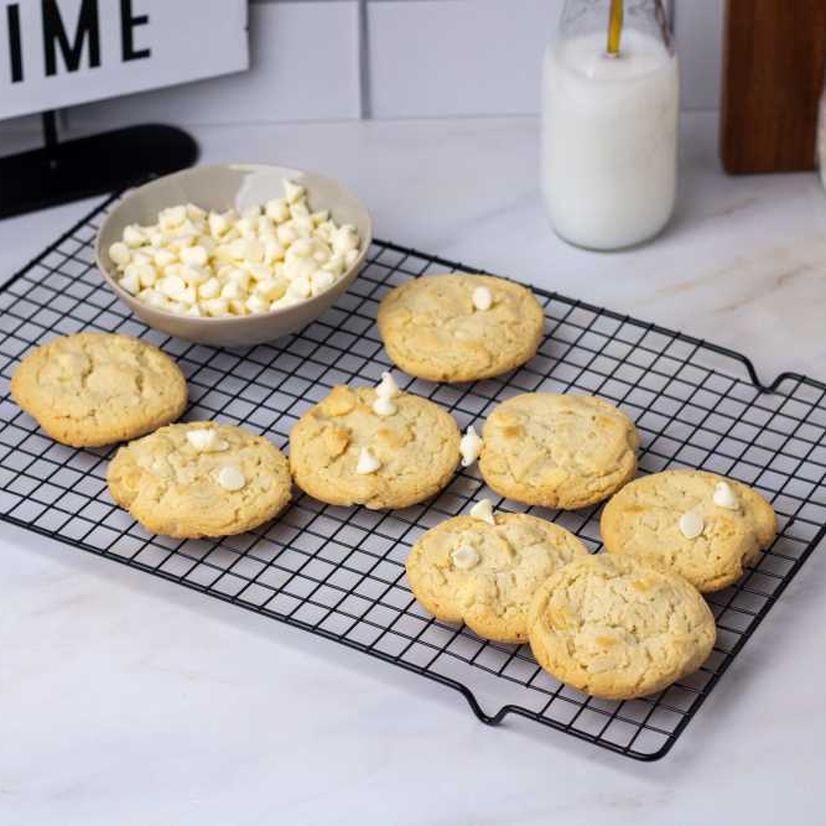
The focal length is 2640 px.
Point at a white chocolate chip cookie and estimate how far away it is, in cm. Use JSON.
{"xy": [201, 481], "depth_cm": 116.1}
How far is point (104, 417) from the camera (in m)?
1.198
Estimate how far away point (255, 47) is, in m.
1.386
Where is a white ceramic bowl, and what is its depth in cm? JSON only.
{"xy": [224, 198], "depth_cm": 131.0}
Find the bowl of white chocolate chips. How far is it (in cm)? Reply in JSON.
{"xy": [234, 250], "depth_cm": 126.3}
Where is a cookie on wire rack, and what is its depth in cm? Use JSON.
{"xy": [618, 626], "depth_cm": 108.9}
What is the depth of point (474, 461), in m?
1.202
